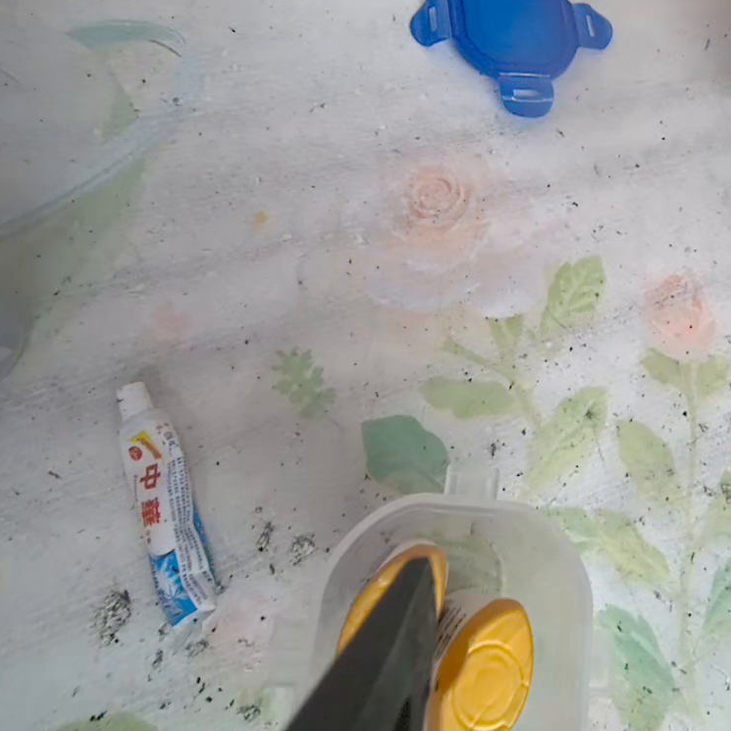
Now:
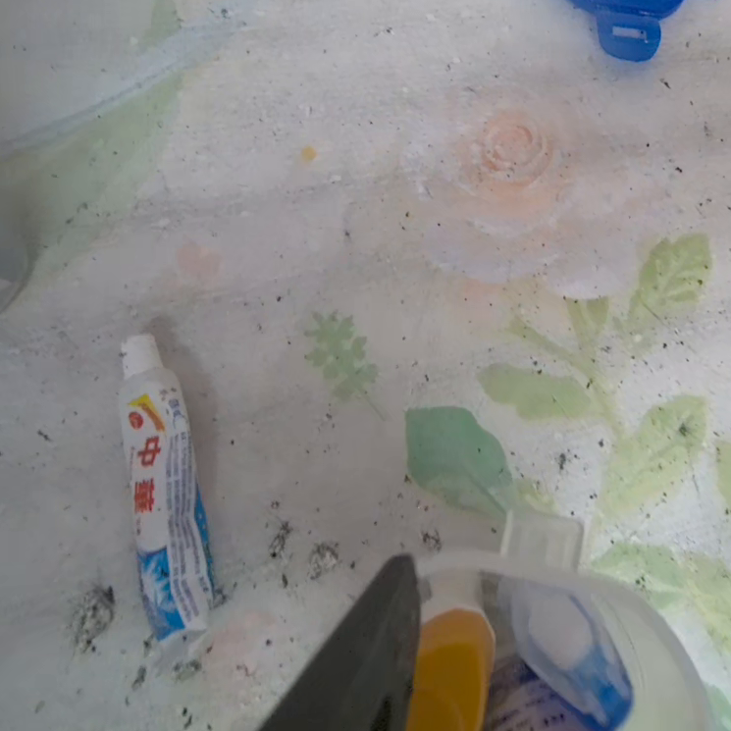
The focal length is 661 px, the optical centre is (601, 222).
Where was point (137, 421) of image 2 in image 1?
[137, 453]
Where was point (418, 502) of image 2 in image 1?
[377, 495]
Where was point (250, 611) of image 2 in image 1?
[245, 596]
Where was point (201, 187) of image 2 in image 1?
[170, 254]
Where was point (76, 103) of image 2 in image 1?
[50, 191]
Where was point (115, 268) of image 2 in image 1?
[101, 329]
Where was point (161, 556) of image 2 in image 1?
[171, 557]
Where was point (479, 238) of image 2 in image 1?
[412, 276]
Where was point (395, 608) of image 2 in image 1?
on the gripper
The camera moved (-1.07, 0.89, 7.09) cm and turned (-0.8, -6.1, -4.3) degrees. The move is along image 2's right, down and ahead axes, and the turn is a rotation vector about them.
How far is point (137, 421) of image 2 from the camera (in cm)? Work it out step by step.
Same point in image 1: (137, 453)
Lens distortion: small, but non-square pixels can throw off triangulation
Depth ≈ 23.1 cm
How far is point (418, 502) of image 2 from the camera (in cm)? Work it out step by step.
Same point in image 1: (377, 495)
Lens distortion: small, but non-square pixels can throw off triangulation
Depth ≈ 24.7 cm
